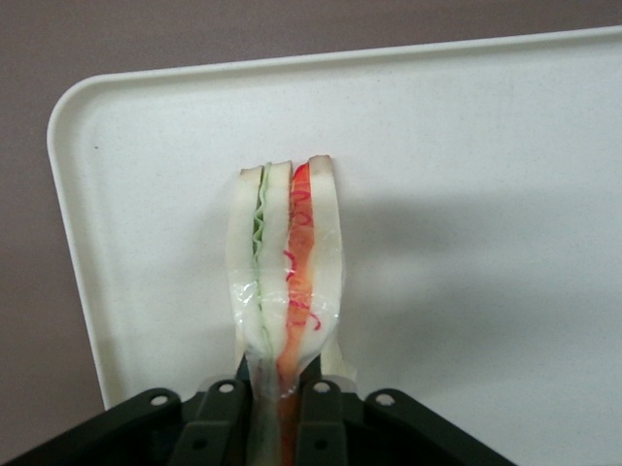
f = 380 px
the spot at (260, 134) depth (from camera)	7.5 inches
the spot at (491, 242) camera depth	7.9 inches
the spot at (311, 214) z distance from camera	6.7 inches
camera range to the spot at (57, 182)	7.4 inches
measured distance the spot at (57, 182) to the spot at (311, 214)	5.1 inches
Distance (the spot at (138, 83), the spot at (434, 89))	5.7 inches
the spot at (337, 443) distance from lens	3.4 inches
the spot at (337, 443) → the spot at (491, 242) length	6.0 inches
